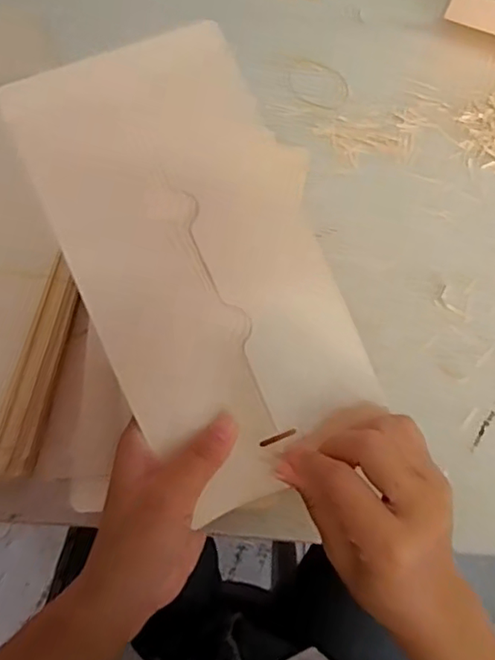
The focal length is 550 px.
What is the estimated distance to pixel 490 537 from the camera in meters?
0.389

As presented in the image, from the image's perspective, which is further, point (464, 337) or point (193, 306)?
point (464, 337)

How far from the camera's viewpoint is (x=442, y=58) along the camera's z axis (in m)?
0.463

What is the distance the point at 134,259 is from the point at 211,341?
0.196ft

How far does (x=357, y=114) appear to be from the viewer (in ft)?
1.491

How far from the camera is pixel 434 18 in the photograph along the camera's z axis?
0.471 metres

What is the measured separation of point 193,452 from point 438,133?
34.3cm

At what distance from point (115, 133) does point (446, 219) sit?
284mm

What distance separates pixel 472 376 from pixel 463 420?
1.31 inches

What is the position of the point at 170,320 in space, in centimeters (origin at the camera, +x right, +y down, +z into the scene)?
(-4.0, -0.7, 29.3)

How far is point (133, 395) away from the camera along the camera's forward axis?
29.4cm

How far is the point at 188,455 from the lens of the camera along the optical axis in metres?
0.290

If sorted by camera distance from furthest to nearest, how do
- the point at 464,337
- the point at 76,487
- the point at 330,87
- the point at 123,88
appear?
the point at 330,87 > the point at 464,337 > the point at 76,487 > the point at 123,88

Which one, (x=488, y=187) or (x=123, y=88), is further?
(x=488, y=187)

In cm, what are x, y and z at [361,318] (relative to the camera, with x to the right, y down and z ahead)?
(8.8, -1.1, 41.7)

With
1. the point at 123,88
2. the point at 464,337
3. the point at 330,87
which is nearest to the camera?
the point at 123,88

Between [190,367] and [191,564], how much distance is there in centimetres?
10.8

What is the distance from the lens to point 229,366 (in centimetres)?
29.9

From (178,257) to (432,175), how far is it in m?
0.265

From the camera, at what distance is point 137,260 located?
288 mm

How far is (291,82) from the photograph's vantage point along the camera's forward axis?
45.7 centimetres

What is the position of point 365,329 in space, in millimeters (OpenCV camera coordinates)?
(91, -3, 416)

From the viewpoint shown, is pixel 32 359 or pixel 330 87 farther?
pixel 330 87
